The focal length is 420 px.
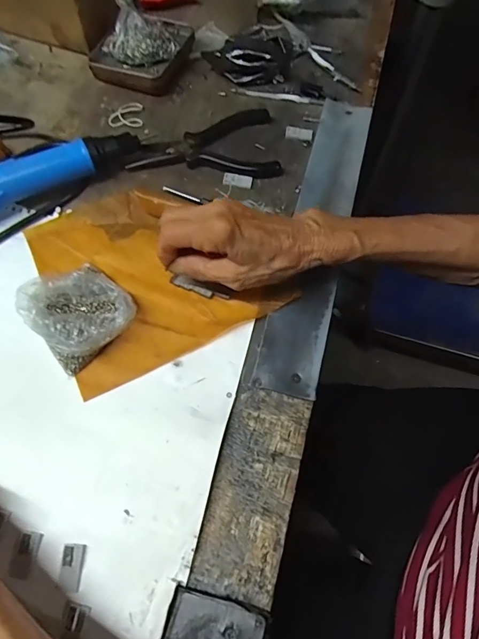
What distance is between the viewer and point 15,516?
0.290m

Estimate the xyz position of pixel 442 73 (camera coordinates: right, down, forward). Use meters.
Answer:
(0.548, -0.663, 1.125)

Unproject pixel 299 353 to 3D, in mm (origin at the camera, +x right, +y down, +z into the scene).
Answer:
(47, 27, 333)

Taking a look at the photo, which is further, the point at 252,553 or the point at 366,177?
the point at 366,177

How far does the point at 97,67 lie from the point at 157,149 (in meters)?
0.143

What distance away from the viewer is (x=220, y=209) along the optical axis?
11.67 inches

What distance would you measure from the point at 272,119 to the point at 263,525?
41.0 cm

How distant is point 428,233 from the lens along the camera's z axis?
12.89 inches

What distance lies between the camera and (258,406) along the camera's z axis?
0.323 m

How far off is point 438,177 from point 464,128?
6.51 inches

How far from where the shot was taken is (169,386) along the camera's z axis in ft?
1.072

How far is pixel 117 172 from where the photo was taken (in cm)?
43.8

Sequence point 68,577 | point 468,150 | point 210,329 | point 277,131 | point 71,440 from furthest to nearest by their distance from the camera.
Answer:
point 468,150 → point 277,131 → point 210,329 → point 71,440 → point 68,577

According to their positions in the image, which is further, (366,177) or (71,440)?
(366,177)

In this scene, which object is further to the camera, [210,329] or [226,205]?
[210,329]

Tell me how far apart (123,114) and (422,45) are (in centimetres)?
94.6

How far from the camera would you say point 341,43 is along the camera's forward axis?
53.7 cm

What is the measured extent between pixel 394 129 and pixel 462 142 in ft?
0.673

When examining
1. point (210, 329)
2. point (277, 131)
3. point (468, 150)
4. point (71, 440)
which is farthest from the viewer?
point (468, 150)

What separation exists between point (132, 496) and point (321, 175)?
0.335 meters

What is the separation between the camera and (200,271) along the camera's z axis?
0.315 m

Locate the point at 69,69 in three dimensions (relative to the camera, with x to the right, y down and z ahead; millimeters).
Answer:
(-209, -307, 513)

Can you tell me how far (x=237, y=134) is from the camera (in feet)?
1.462
